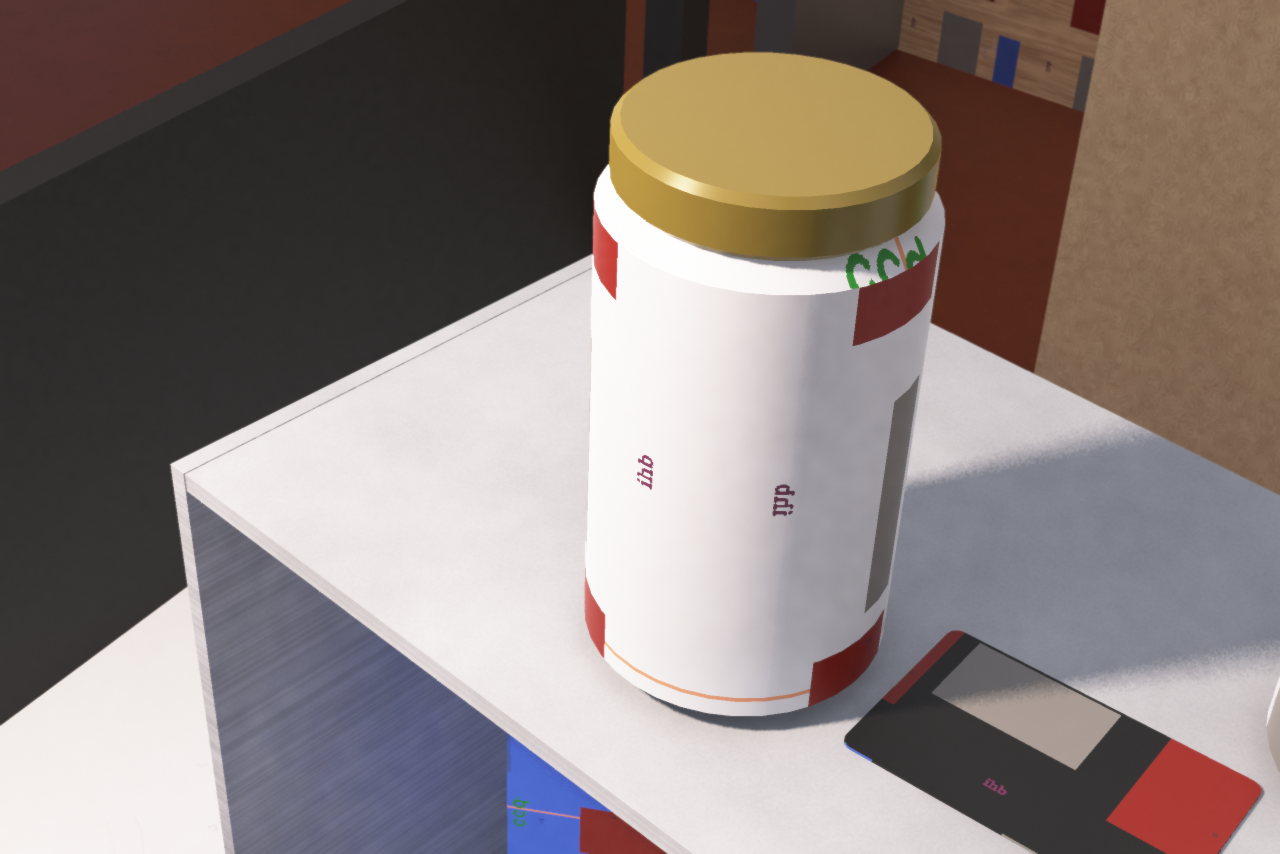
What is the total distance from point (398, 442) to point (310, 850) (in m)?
0.185

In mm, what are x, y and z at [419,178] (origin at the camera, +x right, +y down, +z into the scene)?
(-109, -123, 930)

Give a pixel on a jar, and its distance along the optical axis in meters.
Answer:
(755, 375), 0.394 meters

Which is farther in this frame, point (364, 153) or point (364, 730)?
point (364, 153)

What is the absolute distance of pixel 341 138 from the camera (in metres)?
0.866

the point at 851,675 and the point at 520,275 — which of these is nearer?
the point at 851,675

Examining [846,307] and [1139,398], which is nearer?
[846,307]

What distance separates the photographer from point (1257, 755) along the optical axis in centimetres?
45.6

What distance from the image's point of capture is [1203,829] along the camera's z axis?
0.435m

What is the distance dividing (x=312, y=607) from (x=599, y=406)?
0.203m

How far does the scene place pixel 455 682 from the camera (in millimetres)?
470

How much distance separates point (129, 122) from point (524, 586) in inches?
14.22

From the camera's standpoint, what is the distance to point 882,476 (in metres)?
0.425

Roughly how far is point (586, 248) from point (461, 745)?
1.509 feet

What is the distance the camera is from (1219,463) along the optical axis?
175.6cm

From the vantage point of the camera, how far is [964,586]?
50.3cm

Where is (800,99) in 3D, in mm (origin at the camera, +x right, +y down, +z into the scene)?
(35, -71, 409)

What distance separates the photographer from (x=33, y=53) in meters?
3.361
